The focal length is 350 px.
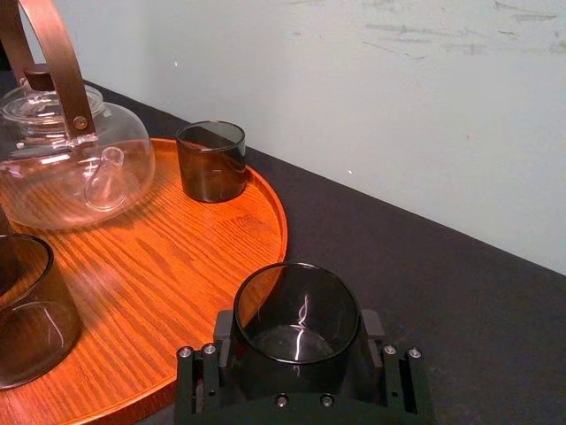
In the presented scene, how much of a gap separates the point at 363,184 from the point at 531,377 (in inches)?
8.91

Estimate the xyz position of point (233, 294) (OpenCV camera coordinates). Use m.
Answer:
(-0.037, 0.055, 0.249)

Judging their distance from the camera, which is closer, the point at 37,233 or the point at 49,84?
the point at 49,84

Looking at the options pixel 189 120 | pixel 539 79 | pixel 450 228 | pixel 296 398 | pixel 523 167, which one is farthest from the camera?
pixel 189 120

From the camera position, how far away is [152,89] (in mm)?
538

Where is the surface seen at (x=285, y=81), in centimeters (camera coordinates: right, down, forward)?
(0.0, -15.2, 38.6)

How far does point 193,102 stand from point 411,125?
31.2 cm

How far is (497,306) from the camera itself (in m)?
0.257

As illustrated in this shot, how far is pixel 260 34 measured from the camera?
37.8cm

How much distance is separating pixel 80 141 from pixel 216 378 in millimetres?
214

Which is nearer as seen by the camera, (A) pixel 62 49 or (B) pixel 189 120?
(A) pixel 62 49

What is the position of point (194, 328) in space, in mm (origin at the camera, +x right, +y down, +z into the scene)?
(-59, 72, 225)

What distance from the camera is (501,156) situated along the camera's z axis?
0.941ft

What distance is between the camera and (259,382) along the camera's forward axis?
0.166m

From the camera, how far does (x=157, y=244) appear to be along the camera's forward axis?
0.288 metres

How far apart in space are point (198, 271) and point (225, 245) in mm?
35

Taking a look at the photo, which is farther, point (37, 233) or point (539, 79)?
point (37, 233)

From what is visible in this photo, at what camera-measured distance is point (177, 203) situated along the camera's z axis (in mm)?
339

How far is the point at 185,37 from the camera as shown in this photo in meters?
0.448

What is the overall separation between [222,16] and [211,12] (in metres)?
0.017

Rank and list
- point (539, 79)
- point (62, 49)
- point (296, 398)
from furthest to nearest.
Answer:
point (539, 79), point (62, 49), point (296, 398)

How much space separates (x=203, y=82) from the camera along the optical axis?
0.464 m

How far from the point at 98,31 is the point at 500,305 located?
65.8 centimetres
